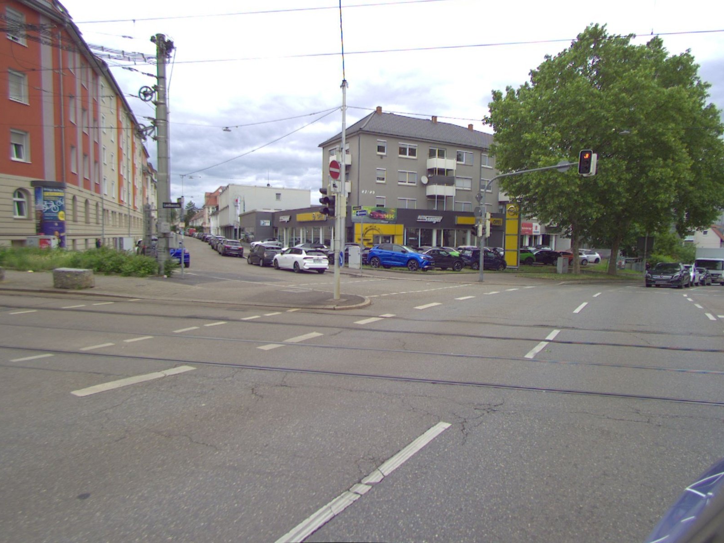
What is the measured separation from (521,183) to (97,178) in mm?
34073

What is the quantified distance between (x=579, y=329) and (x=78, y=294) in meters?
12.6

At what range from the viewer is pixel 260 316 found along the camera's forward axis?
9.56 metres

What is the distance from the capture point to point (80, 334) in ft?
24.8

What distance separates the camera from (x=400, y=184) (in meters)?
48.0

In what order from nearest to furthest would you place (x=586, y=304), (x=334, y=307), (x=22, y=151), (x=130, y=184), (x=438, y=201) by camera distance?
(x=334, y=307), (x=586, y=304), (x=22, y=151), (x=438, y=201), (x=130, y=184)

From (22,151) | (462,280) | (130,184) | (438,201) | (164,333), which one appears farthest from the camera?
(130,184)

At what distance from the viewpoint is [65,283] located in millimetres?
12800

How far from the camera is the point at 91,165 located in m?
34.8

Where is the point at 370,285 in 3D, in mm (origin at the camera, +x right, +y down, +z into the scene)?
(355, 544, 18310)

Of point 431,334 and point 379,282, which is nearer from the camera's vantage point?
point 431,334

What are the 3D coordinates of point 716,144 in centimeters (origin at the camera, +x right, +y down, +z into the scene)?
(2603, -901, 3436)

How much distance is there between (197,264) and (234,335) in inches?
811

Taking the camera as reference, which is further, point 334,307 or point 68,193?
point 68,193

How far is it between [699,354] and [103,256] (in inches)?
709

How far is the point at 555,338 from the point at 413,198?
41.8 m

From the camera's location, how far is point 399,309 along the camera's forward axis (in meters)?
11.3

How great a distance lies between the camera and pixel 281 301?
11809 mm

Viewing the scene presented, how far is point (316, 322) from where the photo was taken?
920cm

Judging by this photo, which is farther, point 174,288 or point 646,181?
point 646,181

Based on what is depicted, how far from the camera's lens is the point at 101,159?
38545mm

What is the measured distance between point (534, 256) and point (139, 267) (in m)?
36.9

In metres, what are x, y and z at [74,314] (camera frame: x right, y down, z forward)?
(-6.05, 0.88, 9.19)
